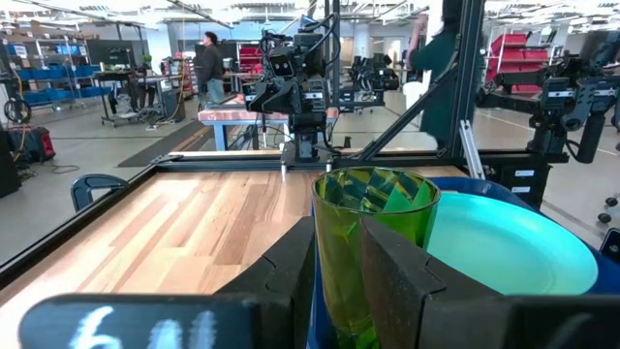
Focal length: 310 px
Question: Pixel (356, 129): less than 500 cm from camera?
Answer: yes

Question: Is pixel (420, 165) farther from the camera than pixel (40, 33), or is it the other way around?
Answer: Pixel (40, 33) is deeper.

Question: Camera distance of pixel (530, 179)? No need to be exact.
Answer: Looks like 79 cm.

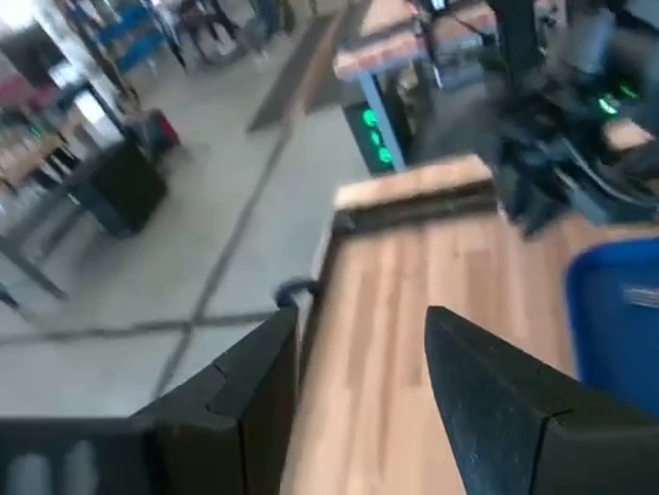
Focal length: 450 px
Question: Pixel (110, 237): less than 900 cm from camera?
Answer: yes

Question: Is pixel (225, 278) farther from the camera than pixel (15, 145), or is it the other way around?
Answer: Pixel (15, 145) is deeper.

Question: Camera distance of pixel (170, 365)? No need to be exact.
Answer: Looks like 223 cm.

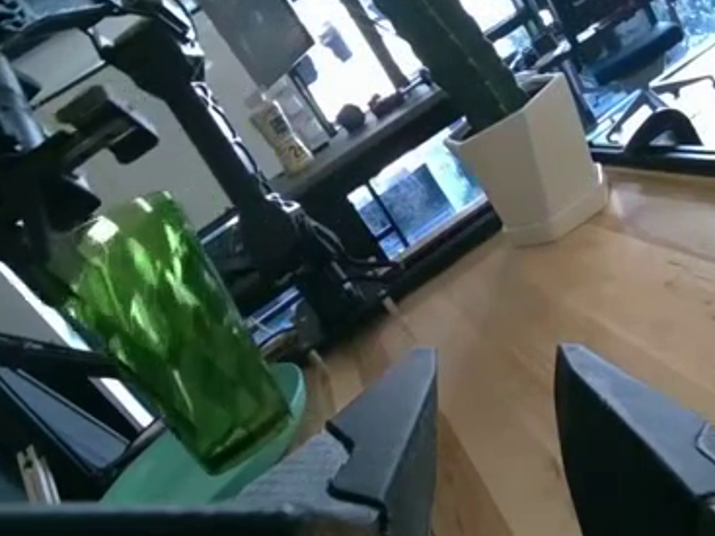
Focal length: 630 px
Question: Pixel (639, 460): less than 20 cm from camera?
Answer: yes

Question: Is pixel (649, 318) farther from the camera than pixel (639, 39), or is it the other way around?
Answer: Pixel (639, 39) is deeper.

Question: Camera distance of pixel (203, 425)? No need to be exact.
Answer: Looks like 44 cm.

